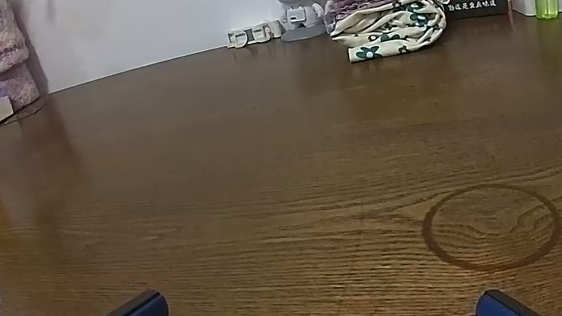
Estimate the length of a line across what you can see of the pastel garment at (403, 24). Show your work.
Physical size: about 13.6 cm
Endpoints: (338, 41), (444, 15)
Size in the image = sqrt((444 - 338)^2 + (41 - 15)^2) = 109 px
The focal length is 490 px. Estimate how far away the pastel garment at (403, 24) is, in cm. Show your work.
Depth = focal length * physical size / size in the image = 490 * 13.6 / 109 = 61.1 cm
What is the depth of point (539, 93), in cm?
39.2
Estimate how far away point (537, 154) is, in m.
0.310
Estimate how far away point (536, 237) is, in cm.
24.1
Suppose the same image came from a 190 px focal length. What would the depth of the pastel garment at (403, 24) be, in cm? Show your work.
Depth = focal length * physical size / size in the image = 190 * 13.6 / 109 = 23.7 cm
